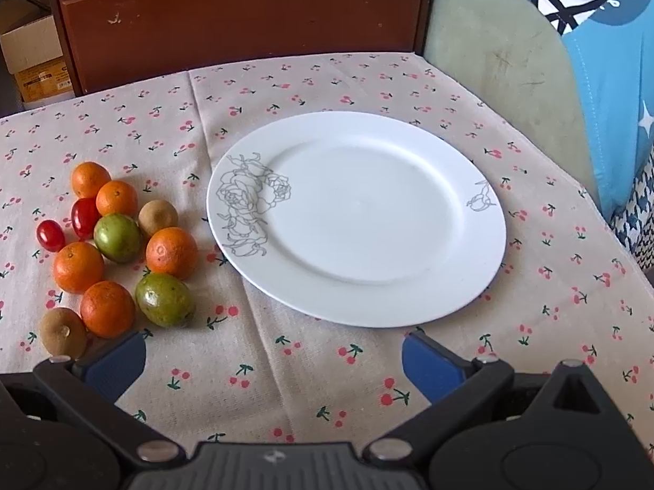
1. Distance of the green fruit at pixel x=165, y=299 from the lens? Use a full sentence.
Looking through the camera, the green fruit at pixel x=165, y=299 is about 19.7 centimetres away.
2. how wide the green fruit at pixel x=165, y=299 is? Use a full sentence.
A grasp on the green fruit at pixel x=165, y=299 requires a jaw opening of about 3.4 centimetres.
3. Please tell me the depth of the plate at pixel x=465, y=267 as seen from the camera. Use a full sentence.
Looking through the camera, the plate at pixel x=465, y=267 is about 22.1 centimetres away.
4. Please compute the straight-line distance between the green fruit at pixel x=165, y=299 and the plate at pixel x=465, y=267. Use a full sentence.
The segment joining the green fruit at pixel x=165, y=299 and the plate at pixel x=465, y=267 has a length of 17.4 centimetres.
